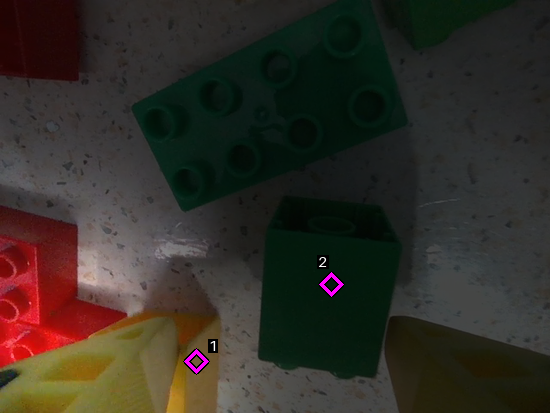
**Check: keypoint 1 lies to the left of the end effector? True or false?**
true

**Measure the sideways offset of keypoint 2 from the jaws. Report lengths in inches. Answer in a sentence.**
The arm's lateral step to align the jaws with keypoint 2 is 0.5 inches to the right.

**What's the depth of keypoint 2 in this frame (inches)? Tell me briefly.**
Keypoint 2 is at a depth of 3.2 inches.

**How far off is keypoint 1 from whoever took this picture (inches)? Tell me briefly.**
Looking through the camera, keypoint 1 is about 4.3 inches away.

